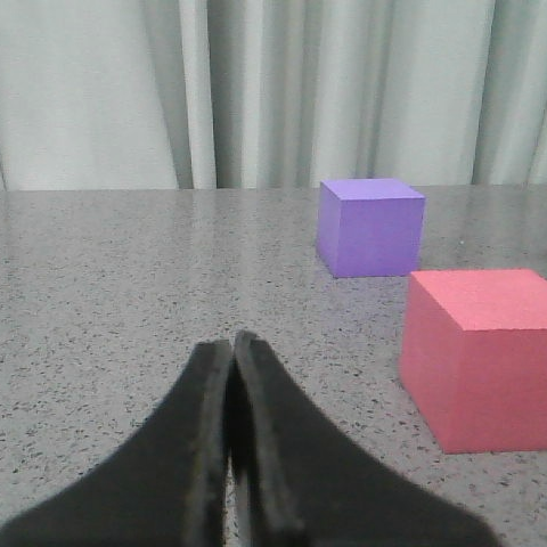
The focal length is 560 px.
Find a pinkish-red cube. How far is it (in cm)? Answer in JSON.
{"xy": [496, 365], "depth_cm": 22.3}
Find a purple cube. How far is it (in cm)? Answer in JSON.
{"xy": [369, 217], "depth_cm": 39.4}
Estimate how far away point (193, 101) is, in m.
0.633
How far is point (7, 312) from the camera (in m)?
0.360
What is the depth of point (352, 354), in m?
0.310
